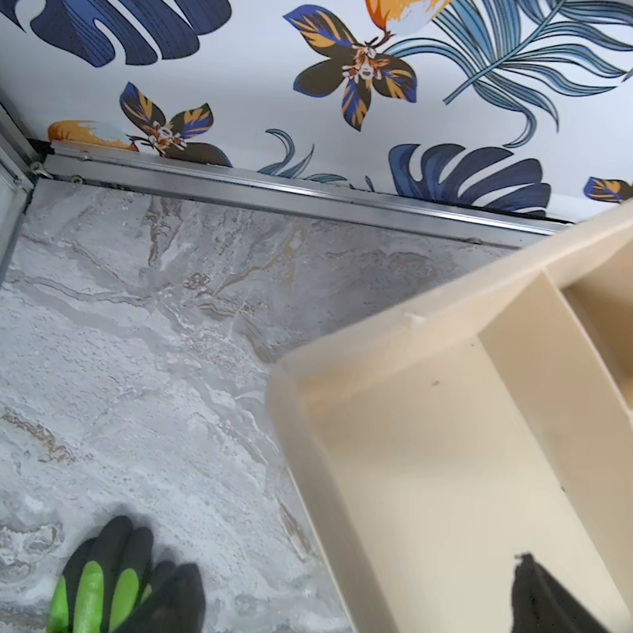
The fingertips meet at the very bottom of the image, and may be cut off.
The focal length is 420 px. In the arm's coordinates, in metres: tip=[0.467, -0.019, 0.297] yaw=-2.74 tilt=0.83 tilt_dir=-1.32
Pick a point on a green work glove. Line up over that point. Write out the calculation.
Green work glove: pixel (88, 592)
Going straight down, the gripper lands at: (308, 533)
Gap right in the picture ≈ -0.159 m
Gap up in the picture ≈ -0.036 m
Picture right, in the arm's axes = (cos(yaw), sin(yaw)) = (cos(-2.74), sin(-2.74)) = (-0.920, -0.391)
Picture up, in the arm's axes = (-sin(yaw), cos(yaw)) = (0.391, -0.920)
Move = gap right * picture right + gap up * picture up = -0.159 * (-0.920, -0.391) + (-0.036) * (0.391, -0.920) = (0.132, 0.095) m
Target = tip + move = (0.467, -0.019) + (0.132, 0.095) = (0.599, 0.076) m
Distance to move = sqrt(0.132^2 + 0.095^2) = 0.163 m
Lined up before the move (within 0.02 m)? 0.163 >= 0.02, so no
